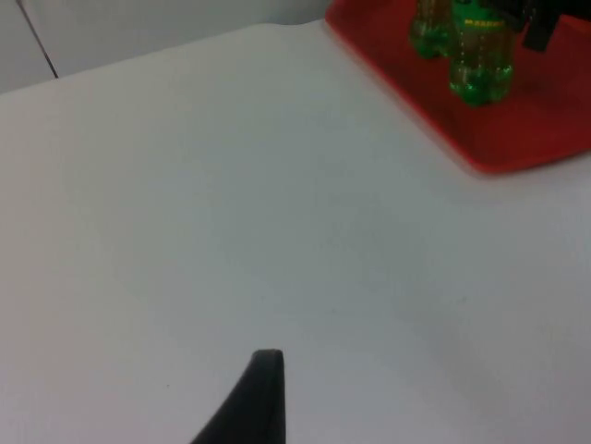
(1) Report the depth value at the tray at (x=516, y=139). No need to be exact.
Solution: 56 centimeters
(2) Quick one: the held bottle at (x=481, y=61) nearer the lens than the spot at pixel (x=364, y=378)? (Y/N)
Solution: N
(3) Which object has the greater depth, the spot at pixel (x=461, y=365) or the spot at pixel (x=479, y=152)?
Solution: the spot at pixel (x=479, y=152)
(4) Determine whether the spot at pixel (x=362, y=86) is positioned at a distance of less than 100 centimeters from the camera. (Y/N)
Solution: Y
